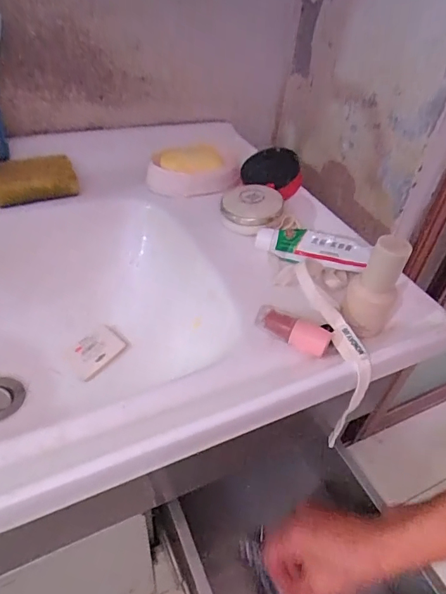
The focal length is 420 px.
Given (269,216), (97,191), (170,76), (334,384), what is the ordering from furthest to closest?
(170,76)
(97,191)
(269,216)
(334,384)

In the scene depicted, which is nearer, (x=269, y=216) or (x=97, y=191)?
(x=269, y=216)

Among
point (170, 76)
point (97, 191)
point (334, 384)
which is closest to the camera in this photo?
point (334, 384)

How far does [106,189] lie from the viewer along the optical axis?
51.8cm

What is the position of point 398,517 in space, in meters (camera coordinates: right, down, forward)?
(0.150, 0.188, 0.360)

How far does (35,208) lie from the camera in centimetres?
48.8

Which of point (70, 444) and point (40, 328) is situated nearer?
point (70, 444)

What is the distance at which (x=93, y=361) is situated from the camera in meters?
0.485

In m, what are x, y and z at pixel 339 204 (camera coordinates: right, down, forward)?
(0.158, -0.126, 0.574)

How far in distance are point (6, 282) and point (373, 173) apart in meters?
0.459

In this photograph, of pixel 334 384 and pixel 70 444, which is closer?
pixel 70 444

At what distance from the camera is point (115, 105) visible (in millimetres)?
543

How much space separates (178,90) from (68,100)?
6.03 inches

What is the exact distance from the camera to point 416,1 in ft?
1.745

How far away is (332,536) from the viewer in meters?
0.374

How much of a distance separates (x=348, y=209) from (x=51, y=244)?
384 millimetres

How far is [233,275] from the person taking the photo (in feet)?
1.451

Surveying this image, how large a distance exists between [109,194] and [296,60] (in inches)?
12.24

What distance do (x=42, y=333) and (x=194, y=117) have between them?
1.160 ft

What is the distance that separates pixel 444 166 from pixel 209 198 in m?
0.270

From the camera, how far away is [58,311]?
0.512 m

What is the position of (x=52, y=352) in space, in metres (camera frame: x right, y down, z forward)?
(-0.201, 0.066, 0.499)

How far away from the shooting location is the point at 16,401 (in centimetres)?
47.0
